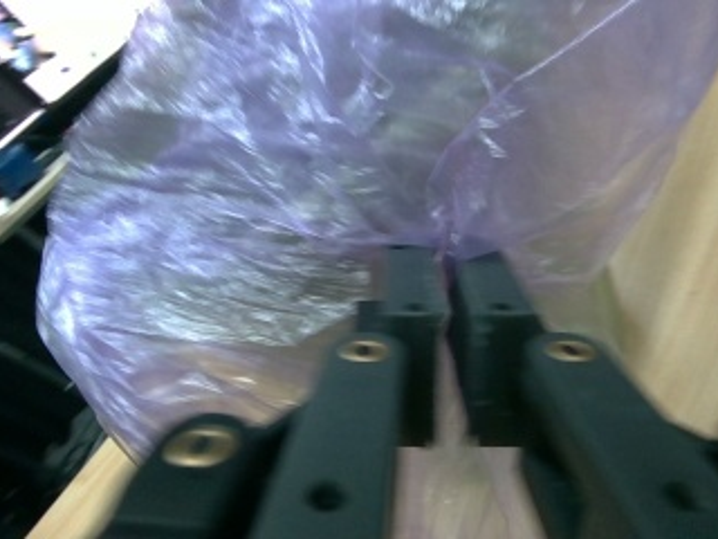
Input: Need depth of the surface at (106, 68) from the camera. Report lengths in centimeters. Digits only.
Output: 181.9
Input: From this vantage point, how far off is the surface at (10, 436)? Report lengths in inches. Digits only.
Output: 73.5
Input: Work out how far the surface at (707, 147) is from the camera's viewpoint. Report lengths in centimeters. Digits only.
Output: 30.0
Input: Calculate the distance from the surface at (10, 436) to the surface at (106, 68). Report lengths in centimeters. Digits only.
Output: 138.7
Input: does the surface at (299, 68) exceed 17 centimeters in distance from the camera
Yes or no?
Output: No
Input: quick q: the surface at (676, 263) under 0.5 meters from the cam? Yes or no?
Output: Yes
